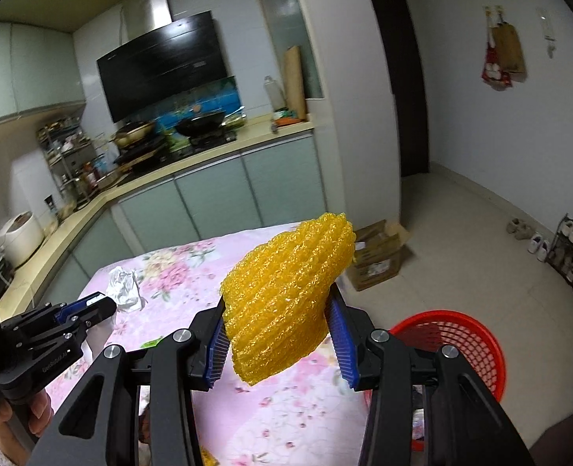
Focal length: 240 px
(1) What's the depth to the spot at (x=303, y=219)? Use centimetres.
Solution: around 142.1 cm
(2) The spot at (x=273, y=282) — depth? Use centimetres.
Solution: around 10.5 cm
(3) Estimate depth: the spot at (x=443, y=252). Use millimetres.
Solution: around 1231 mm
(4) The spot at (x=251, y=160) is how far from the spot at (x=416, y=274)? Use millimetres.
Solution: around 1057 mm
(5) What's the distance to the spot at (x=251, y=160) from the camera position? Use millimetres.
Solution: around 1171 mm
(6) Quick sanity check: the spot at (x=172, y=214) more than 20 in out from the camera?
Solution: yes
